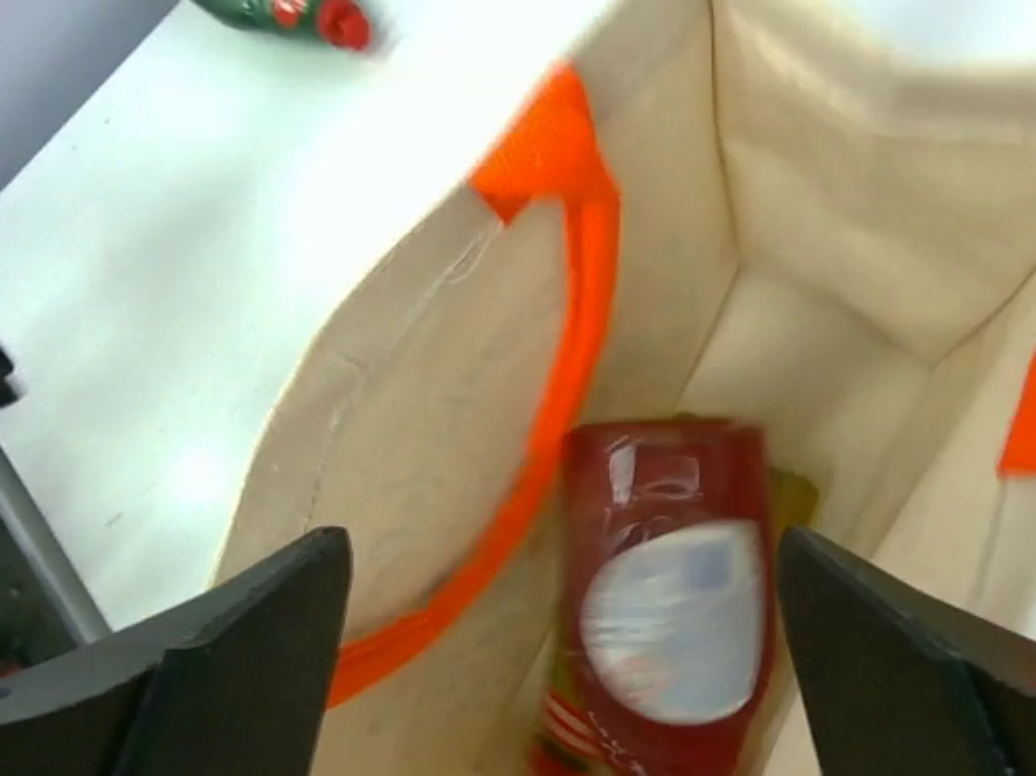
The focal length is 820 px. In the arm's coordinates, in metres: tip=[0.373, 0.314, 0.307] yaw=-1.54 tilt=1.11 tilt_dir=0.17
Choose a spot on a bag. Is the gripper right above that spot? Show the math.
Bag: at (910, 171)
Going straight down, the gripper lands at: (718, 594)
Offset right in the image: about 0.082 m
Offset up in the image: about 0.120 m
Image right, in the arm's axes = (cos(yaw), sin(yaw)) = (cos(-1.54), sin(-1.54)) = (0.031, -1.000)
Image up, in the arm's axes = (-sin(yaw), cos(yaw)) = (1.000, 0.031)
Move = offset right * image right + offset up * image up = 0.082 * (0.031, -1.000) + 0.120 * (1.000, 0.031) = (0.123, -0.078) m
Goal = tip + move = (0.373, 0.314) + (0.123, -0.078) = (0.496, 0.236) m
Distance to move = sqrt(0.123^2 + (-0.078)^2) = 0.146 m
Lined up (within 0.02 m)? 0.146 >= 0.02, so no
